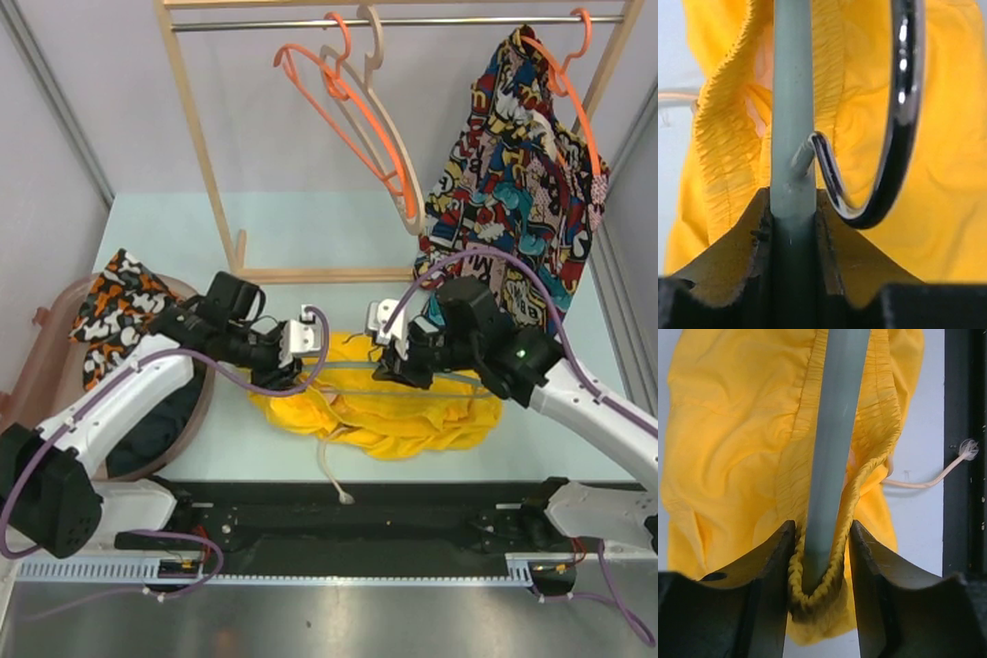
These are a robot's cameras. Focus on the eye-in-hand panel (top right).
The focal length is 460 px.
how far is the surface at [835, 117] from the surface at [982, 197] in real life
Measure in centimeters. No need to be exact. 11
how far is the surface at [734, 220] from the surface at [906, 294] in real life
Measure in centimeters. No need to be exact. 26
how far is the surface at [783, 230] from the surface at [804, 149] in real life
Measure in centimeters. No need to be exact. 2
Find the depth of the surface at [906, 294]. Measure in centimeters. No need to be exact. 4
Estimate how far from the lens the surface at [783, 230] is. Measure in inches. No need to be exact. 5
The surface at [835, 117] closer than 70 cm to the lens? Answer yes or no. Yes.
